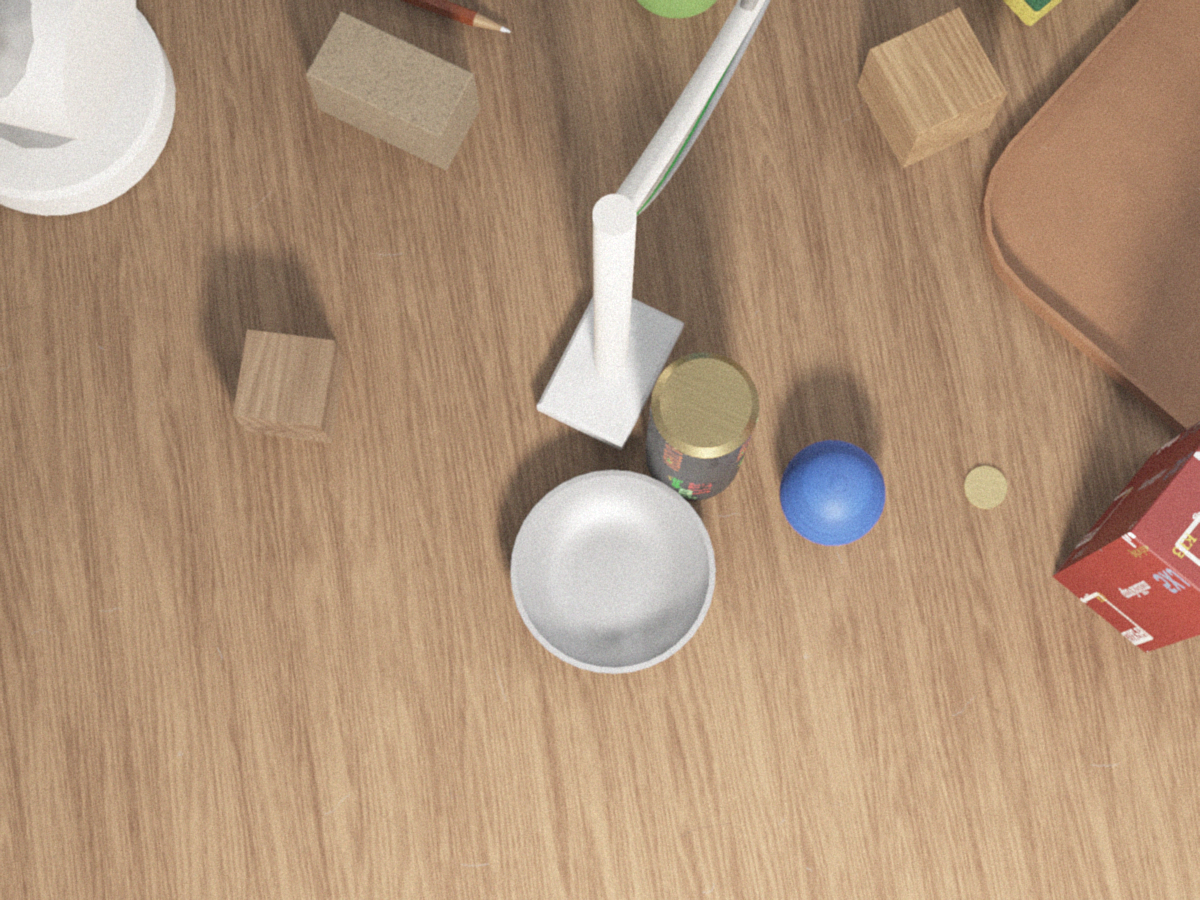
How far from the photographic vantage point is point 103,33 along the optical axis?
1.007m

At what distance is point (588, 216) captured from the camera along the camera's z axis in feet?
3.655

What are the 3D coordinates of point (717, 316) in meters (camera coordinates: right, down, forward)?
(0.066, -0.075, 1.103)

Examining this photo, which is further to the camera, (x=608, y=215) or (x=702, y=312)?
(x=702, y=312)

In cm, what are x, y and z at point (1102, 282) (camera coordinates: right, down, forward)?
(28.3, -9.4, 110.4)

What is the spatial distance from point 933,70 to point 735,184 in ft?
0.418

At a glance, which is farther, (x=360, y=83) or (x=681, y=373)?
(x=360, y=83)

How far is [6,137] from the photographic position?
107.8 centimetres

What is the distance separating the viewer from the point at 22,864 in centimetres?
104.5

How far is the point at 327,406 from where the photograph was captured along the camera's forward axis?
1.057 meters

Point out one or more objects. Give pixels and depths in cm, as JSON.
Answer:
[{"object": "block", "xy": [931, 87], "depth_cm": 107.0}, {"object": "box", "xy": [394, 90], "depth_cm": 106.9}]

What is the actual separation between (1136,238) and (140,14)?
1.888ft

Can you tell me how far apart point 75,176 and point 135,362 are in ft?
0.352

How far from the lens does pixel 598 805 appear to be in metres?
1.051

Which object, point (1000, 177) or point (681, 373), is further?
point (1000, 177)

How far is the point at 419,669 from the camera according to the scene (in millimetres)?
1065

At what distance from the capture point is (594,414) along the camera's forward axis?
107.7 centimetres

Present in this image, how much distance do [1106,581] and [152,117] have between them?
574mm
